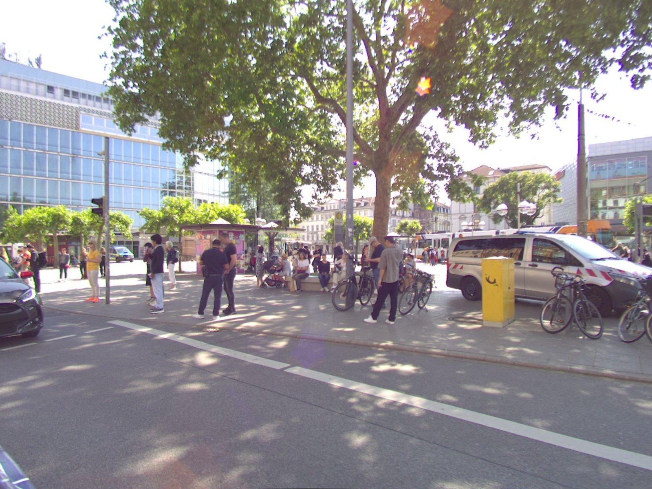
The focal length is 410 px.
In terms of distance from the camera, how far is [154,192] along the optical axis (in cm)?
7666

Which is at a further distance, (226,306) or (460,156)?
(460,156)

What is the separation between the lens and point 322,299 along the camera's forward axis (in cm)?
1199

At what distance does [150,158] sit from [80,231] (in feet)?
131

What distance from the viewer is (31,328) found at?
7.50 m

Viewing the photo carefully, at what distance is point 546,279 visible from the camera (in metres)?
9.93

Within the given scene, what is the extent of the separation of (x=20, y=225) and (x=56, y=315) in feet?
115

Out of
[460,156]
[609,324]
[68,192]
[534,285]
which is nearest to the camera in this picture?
[609,324]

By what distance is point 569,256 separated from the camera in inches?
376

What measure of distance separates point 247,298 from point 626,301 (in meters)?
9.26

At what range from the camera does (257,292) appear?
1395 centimetres

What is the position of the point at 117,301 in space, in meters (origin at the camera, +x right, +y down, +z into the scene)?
(-6.02, 1.59, 11.51)

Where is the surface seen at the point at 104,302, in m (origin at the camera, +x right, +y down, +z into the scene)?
(-6.24, 1.60, 11.25)

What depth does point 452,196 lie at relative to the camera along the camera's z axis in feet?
46.0

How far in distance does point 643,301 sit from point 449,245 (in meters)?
39.1

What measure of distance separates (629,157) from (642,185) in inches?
148

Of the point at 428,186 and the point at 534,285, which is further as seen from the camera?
the point at 428,186

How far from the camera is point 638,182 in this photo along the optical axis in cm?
5199

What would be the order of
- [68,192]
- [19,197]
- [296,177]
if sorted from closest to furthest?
1. [296,177]
2. [19,197]
3. [68,192]

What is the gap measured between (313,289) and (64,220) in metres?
32.2

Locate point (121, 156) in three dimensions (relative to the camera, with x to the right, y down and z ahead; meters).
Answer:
(-36.90, -15.52, 71.96)

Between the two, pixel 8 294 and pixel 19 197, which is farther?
pixel 19 197

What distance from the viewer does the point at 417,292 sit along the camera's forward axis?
9.66 m
